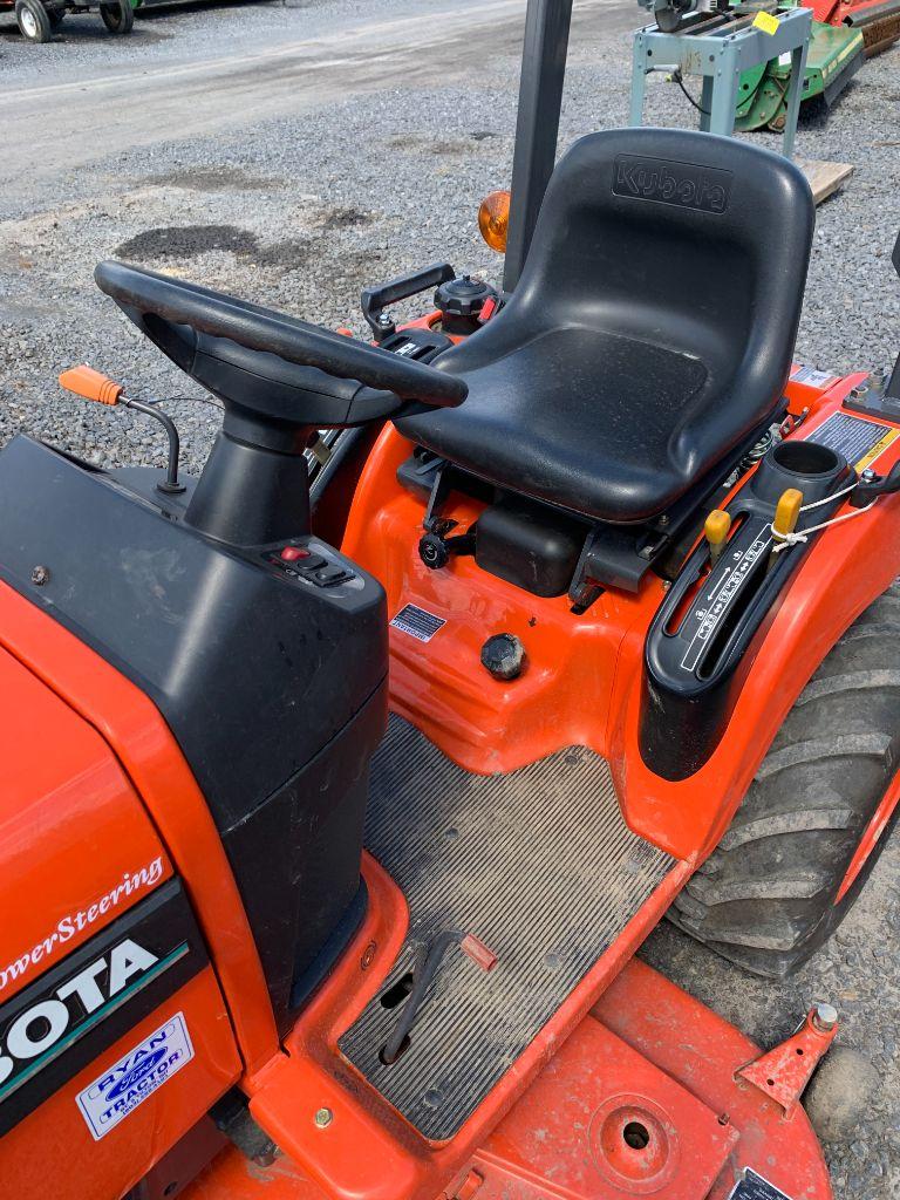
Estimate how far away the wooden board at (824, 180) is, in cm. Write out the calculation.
Endpoints: (797, 166), (853, 167)
Physical size ~ 33.1 cm
Size in the image = sqrt((853 - 797)**2 + (167 - 166)**2) = 56 px
Focal length ~ 960 px
Depth = focal length * physical size / size in the image = 960 * 33.1 / 56 = 567.4 cm
